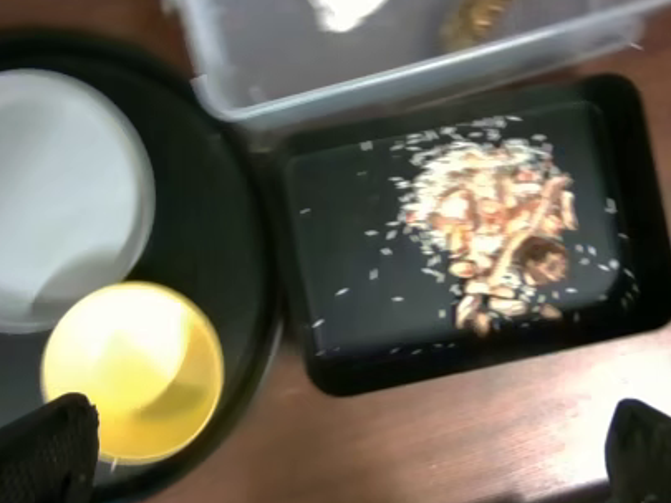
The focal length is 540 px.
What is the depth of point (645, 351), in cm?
41.4
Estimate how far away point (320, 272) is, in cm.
41.0
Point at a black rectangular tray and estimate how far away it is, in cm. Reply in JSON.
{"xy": [373, 298], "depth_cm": 41.0}
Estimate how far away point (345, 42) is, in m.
0.41
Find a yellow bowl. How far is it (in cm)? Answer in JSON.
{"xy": [133, 356], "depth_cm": 39.7}
